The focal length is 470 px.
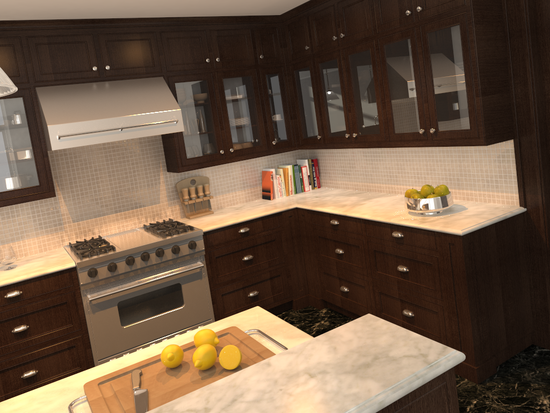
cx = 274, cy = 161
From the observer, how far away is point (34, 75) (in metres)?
3.35

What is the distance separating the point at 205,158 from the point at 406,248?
1818 millimetres

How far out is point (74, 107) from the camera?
10.8 feet

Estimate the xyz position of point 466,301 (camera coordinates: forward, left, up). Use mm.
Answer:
(2717, -1097, -800)

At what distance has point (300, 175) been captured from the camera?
464 centimetres

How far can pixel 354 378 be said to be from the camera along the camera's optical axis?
1.05 m

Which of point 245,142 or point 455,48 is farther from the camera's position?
point 245,142

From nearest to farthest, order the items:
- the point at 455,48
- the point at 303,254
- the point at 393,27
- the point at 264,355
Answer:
the point at 264,355 < the point at 455,48 < the point at 393,27 < the point at 303,254

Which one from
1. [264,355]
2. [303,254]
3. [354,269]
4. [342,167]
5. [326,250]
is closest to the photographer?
[264,355]

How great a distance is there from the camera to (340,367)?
111 cm

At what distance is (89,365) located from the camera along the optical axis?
128 inches

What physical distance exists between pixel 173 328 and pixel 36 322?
0.94m

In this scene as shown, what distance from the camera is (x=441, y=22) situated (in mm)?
2907

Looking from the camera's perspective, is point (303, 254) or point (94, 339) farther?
point (303, 254)

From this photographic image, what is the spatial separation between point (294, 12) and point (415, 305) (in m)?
2.61

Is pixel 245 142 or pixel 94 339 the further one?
pixel 245 142

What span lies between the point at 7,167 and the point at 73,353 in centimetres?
135

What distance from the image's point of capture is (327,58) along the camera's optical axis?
390 cm

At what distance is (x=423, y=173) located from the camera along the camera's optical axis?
11.9 feet

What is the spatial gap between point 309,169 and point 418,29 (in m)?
1.99

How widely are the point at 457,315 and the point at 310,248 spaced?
58.2 inches

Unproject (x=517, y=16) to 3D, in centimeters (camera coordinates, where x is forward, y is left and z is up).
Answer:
(280, -143, 86)

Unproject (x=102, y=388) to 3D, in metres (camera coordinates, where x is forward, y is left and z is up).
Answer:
(1.50, 0.55, -0.72)
